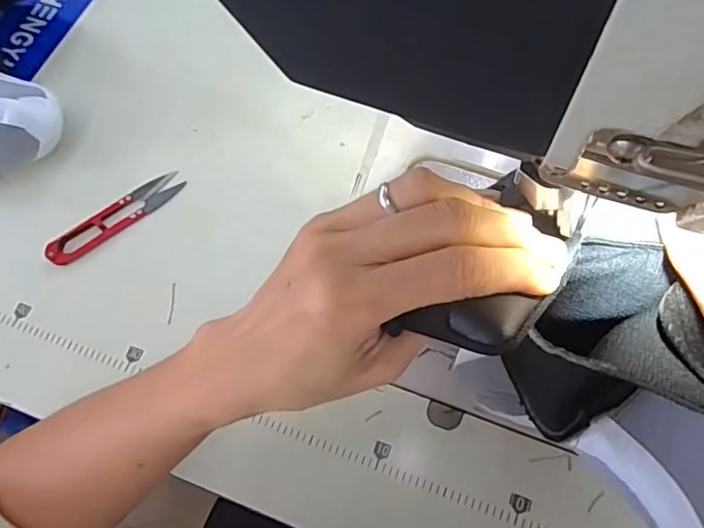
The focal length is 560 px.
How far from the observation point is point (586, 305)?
23.4 centimetres

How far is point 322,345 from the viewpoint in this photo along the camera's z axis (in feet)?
0.658

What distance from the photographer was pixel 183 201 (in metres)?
0.479

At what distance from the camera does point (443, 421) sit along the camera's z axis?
0.397 metres

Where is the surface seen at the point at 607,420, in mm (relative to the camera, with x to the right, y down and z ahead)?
(107, 66, 227)

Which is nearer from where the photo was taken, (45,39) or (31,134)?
(31,134)

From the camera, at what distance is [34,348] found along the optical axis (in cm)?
44.4

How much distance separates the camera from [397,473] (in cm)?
38.8

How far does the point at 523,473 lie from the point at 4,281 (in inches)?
16.69

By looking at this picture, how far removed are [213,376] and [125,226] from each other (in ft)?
0.867

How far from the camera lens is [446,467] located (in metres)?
0.387

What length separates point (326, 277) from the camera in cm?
19.3

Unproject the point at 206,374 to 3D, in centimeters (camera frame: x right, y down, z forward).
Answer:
(-6.5, 5.0, 25.7)

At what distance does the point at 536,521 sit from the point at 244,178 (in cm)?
35.0

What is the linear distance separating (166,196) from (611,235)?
1.205ft

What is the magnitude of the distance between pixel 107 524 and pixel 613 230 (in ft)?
0.983

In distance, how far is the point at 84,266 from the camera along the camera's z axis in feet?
1.523

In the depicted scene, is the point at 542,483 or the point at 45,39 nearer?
the point at 542,483

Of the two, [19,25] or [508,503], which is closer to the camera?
[508,503]

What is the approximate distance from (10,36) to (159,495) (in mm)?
867

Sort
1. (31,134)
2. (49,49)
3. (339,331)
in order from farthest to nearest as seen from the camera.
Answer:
(49,49)
(31,134)
(339,331)

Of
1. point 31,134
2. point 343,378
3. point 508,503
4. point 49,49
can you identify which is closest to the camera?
point 343,378

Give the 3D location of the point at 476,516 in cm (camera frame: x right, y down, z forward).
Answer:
(8.5, 17.2, 37.4)
